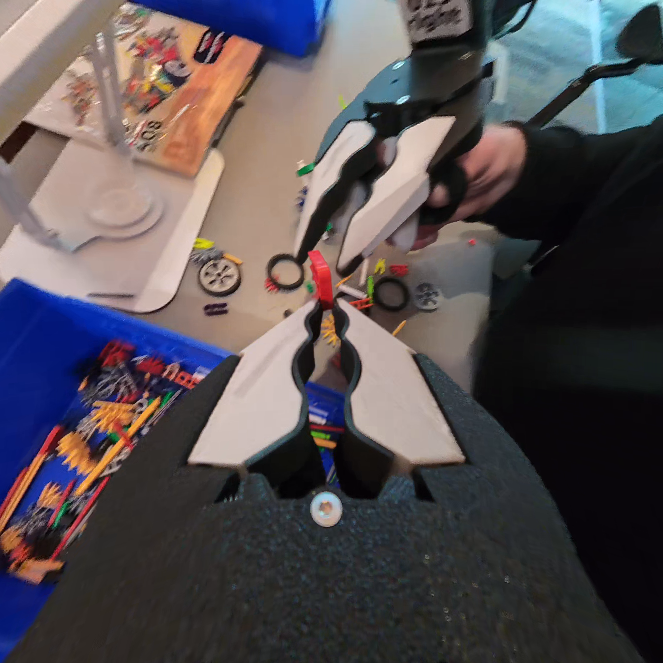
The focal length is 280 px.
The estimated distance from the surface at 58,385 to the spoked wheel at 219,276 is 16.7 centimetres.
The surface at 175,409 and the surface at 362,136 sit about 18.1 centimetres from each other.
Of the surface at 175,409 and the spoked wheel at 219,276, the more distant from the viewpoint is the spoked wheel at 219,276.
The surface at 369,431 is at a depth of 7.0 centimetres.
